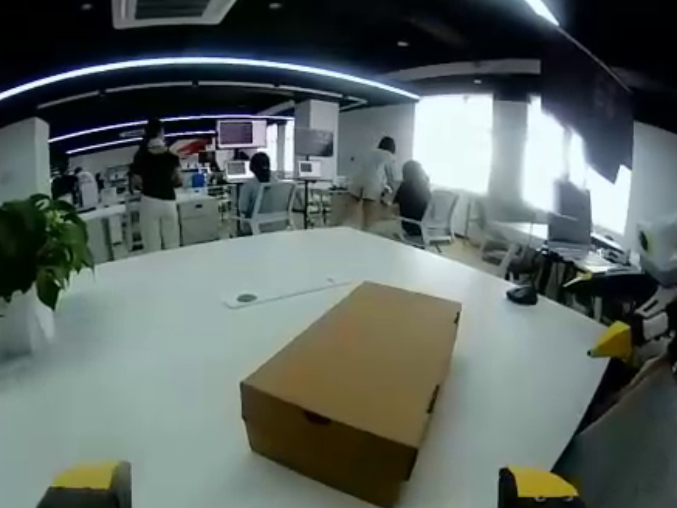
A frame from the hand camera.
In this photo, does pixel x=50, y=226 lie less than 20 cm from the point the shot was taken from? Return a boolean.
false

Q: distance between pixel x=213, y=68 and pixel x=50, y=226? Roughly is fine.
463 cm

How far would I have to move to get from pixel x=213, y=313 to pixel x=323, y=164 in a straight line? Roughly is fine.
365 cm

What's the straight distance from pixel x=299, y=65 over to pixel x=175, y=471? Roughly is fine.
466 cm

Judging by depth only, is pixel x=323, y=164 nearer to the viewer than pixel x=213, y=313? Return a boolean.
false

How far from the camera would you say pixel x=175, y=471 is? Roughly is fine.
23 cm

